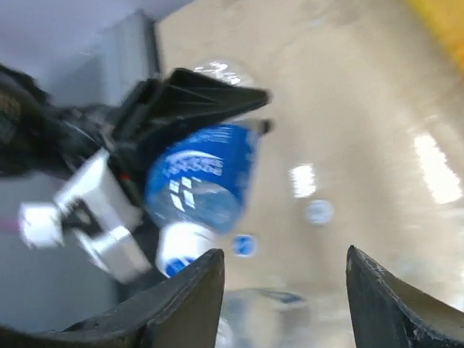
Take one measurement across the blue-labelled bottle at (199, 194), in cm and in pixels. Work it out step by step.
Actual span ≈ 6.6 cm
Endpoints: (146, 183), (245, 204)
Span in the image = √((245 − 146)² + (204 − 183)²) = 101 px
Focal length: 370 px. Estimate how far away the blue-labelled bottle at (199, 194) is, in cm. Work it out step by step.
Distance from the camera = focal length × actual span / span in the image = 370 × 6.6 / 101 = 24.2 cm
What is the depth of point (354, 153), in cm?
45.2
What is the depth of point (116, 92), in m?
0.635
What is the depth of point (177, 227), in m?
0.223
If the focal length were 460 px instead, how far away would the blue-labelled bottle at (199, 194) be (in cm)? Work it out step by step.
Distance from the camera = focal length × actual span / span in the image = 460 × 6.6 / 101 = 30.1 cm
